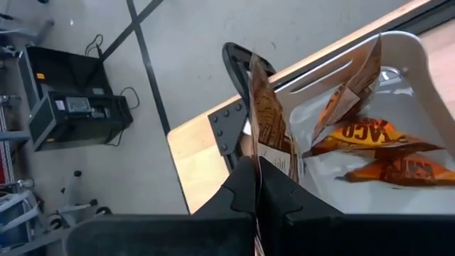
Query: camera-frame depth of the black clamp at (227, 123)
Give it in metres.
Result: The z-distance from the camera to the black clamp at (227, 123) is 0.30 m.
